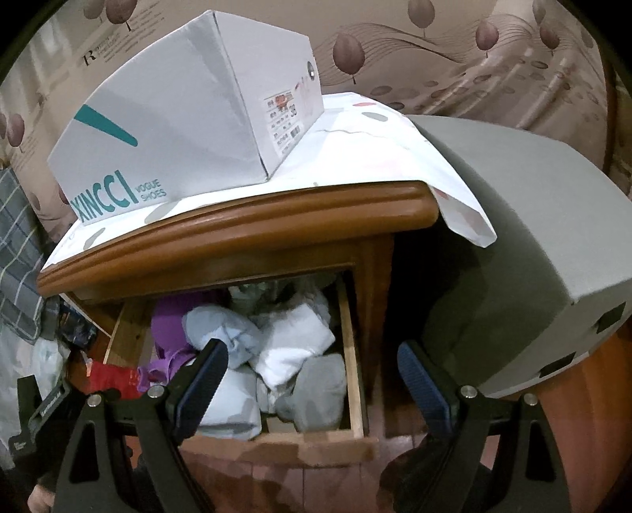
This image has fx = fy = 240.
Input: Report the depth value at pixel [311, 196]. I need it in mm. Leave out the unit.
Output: 118
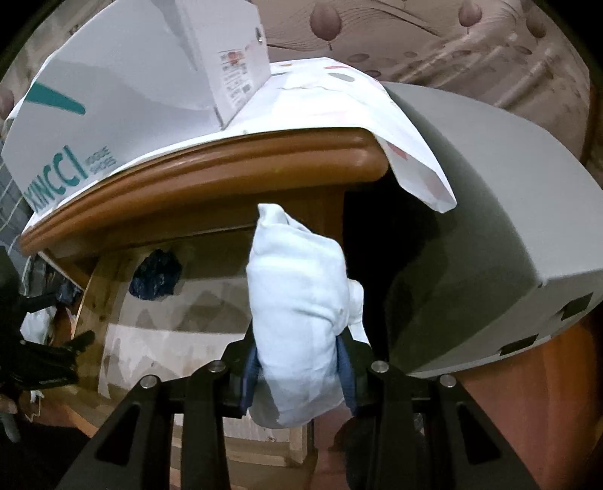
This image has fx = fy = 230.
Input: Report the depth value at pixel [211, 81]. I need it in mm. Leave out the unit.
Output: 89
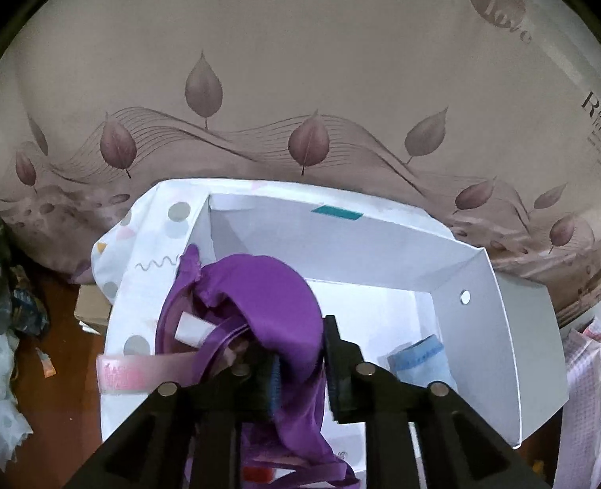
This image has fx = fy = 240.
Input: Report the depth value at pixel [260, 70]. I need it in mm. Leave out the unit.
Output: 226
